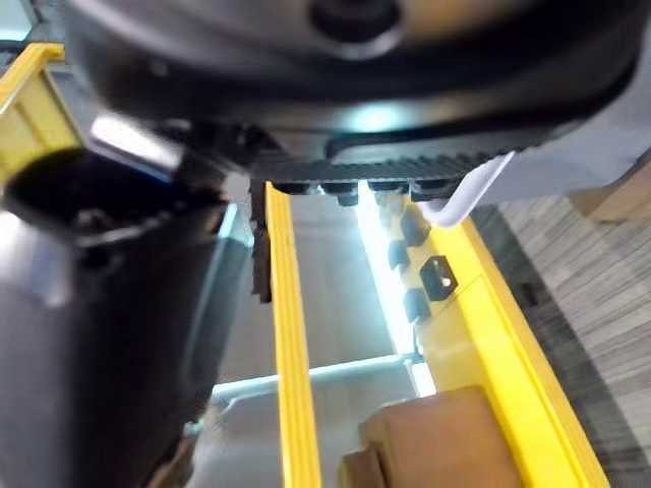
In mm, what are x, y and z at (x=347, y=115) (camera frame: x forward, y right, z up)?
(50, 2, 22)

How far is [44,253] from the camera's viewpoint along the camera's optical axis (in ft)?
0.145

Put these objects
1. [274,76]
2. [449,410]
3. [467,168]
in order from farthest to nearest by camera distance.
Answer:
[449,410] → [467,168] → [274,76]

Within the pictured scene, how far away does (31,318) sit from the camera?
4.5 centimetres

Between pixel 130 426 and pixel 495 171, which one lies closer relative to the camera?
pixel 130 426

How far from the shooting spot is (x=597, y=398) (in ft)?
2.529

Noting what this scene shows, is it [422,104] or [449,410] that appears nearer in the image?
[422,104]

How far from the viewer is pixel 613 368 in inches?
28.90

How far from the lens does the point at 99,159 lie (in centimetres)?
5.4

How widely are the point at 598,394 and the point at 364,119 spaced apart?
1050 millimetres

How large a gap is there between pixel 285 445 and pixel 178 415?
0.543 m

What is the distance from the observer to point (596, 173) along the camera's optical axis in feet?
1.585

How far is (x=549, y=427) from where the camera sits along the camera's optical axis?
636 mm

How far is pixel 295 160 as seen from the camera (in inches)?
2.55

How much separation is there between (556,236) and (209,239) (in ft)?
3.370

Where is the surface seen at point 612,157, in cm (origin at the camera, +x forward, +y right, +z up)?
(45.9, 42.1, 14.0)

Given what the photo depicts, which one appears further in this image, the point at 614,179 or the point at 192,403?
the point at 614,179

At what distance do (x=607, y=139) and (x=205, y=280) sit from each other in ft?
1.843

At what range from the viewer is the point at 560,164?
441mm

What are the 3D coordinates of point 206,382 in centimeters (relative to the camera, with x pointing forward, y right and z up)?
(7.6, -3.1, -3.3)

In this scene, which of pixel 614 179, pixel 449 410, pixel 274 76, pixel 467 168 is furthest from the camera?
pixel 449 410

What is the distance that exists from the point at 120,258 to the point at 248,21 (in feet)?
0.131

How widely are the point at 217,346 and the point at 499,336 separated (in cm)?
83.4
